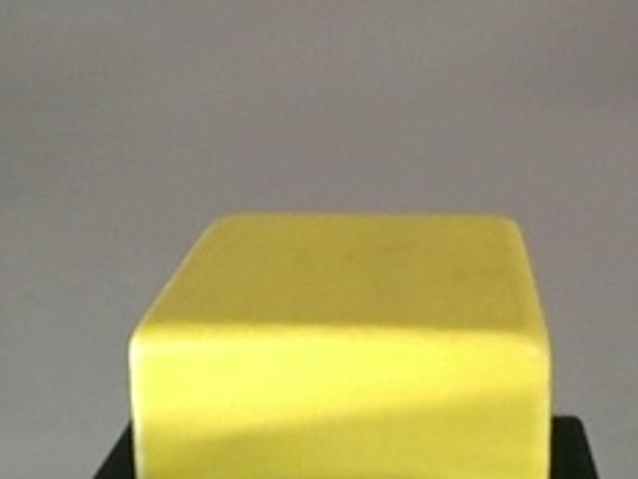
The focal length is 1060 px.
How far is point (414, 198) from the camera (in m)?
0.529
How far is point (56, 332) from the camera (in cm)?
57.7
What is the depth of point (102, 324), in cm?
57.3
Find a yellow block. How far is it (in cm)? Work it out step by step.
Position in the image: (338, 373)
Opposite edges: (138, 458), (546, 458)
Span in the image = 546 - 138 = 408 px
Actual span ≈ 4.8 cm
Distance from the camera = focal length * actual span / span in the image = 1060 * 4.8 / 408 = 12.5 cm
